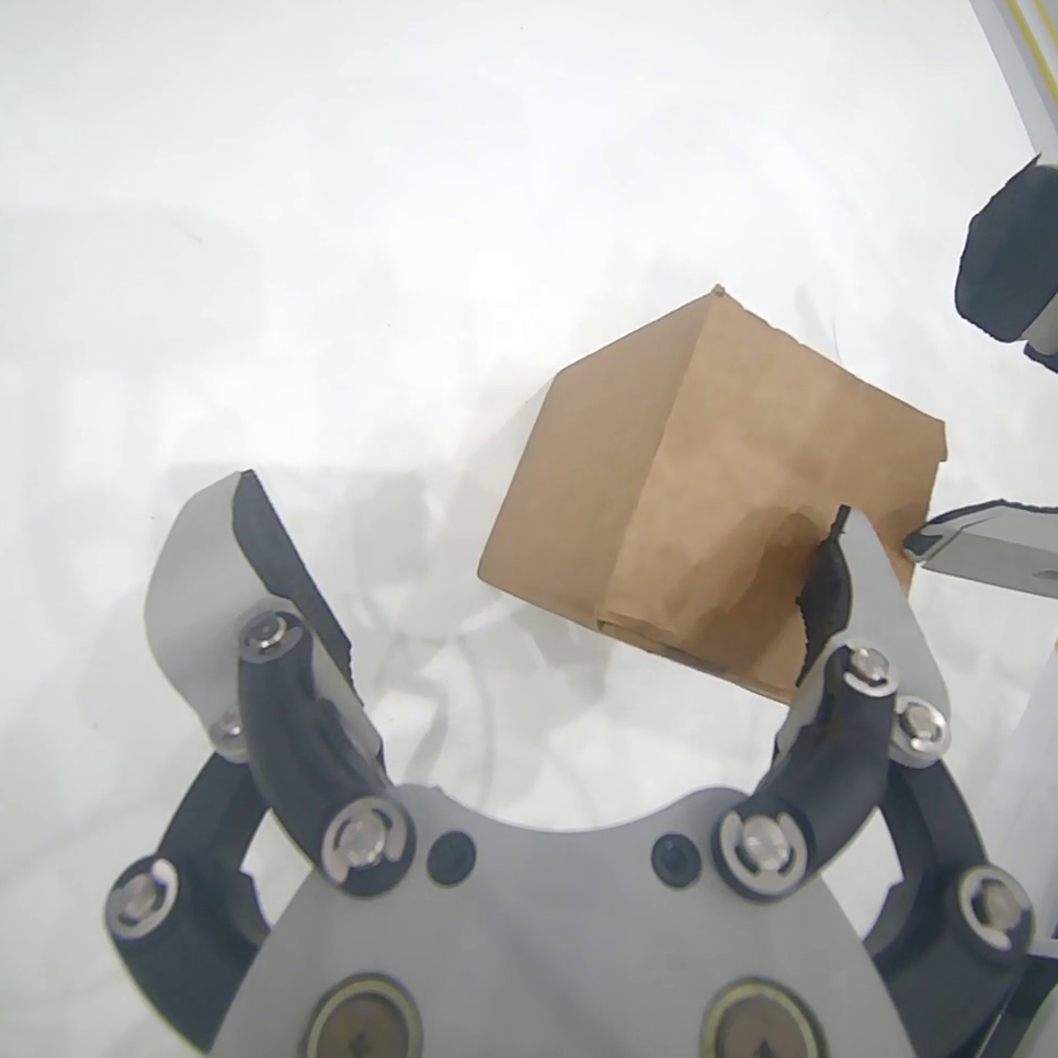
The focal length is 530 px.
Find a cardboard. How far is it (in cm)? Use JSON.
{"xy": [691, 461], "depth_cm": 11.0}
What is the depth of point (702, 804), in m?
0.061
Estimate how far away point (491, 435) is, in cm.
17.8
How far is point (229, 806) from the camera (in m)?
0.075
